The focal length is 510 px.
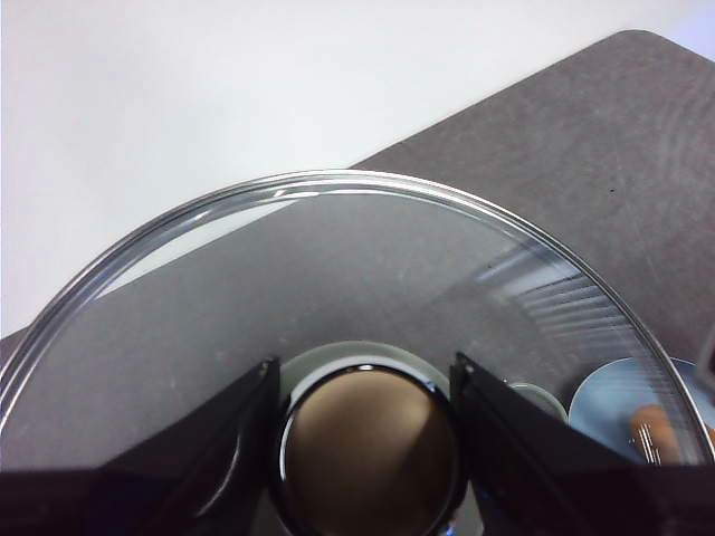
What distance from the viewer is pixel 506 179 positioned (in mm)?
786

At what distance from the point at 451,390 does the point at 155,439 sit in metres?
0.066

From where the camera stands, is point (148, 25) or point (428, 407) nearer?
point (428, 407)

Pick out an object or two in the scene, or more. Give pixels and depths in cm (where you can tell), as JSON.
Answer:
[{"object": "glass lid", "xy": [336, 257]}, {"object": "plate", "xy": [609, 403], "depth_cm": 53.7}]

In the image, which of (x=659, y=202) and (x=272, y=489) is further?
(x=659, y=202)

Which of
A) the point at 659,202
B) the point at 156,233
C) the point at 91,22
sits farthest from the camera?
the point at 659,202

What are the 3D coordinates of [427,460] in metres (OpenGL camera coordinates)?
(0.013, -0.040, -0.106)

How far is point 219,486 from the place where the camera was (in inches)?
3.52

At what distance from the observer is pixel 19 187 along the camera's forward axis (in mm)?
584

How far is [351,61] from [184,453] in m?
0.685

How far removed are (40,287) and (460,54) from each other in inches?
27.08

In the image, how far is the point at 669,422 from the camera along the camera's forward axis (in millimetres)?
159

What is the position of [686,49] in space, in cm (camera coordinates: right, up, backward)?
(58.7, 40.2, -92.9)

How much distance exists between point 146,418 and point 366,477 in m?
0.554

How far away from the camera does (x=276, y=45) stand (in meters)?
0.625

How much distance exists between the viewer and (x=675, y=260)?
2.189ft

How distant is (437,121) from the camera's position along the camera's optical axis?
2.822ft

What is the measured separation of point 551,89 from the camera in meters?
0.908
